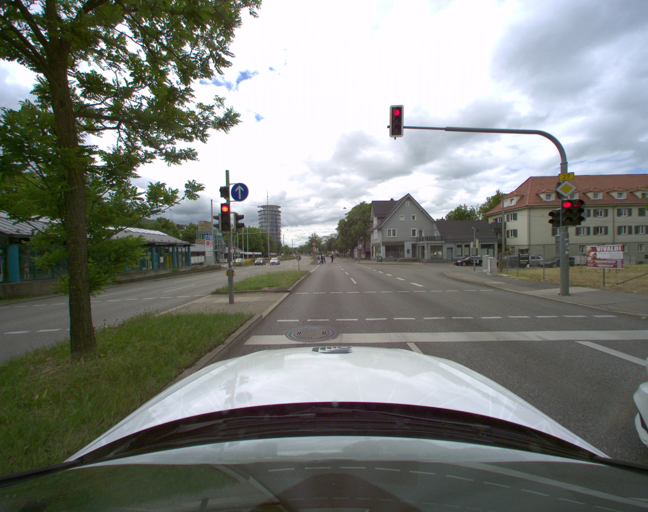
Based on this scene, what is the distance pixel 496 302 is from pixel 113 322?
1082 cm

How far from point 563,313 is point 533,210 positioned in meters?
43.8

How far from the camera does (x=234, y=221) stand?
770 centimetres

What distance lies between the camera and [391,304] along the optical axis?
744 cm

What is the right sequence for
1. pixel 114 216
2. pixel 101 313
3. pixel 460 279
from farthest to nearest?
1. pixel 460 279
2. pixel 101 313
3. pixel 114 216

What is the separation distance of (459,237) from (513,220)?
11.9 m

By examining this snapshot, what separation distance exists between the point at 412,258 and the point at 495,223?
16.8 m

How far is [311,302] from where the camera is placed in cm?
809

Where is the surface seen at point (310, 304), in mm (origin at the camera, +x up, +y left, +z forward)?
(-1539, 581, 7642)

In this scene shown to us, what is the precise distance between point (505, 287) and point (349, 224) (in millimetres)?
52239

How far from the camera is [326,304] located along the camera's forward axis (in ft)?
25.0

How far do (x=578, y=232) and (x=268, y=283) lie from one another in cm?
5202

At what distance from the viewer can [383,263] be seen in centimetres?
3736

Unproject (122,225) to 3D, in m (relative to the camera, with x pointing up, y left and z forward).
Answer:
(0.41, 2.90, 3.42)

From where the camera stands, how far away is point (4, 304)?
1040cm

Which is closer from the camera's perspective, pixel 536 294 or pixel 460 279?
pixel 536 294

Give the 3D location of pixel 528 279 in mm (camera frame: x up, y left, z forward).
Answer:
(-1236, -9893, 12002)

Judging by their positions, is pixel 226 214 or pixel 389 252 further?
pixel 389 252

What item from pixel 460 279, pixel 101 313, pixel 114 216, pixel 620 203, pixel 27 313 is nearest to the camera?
pixel 114 216

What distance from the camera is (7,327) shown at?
6113 millimetres

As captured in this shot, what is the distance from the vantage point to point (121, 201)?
3764 mm

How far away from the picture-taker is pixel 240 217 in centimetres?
771
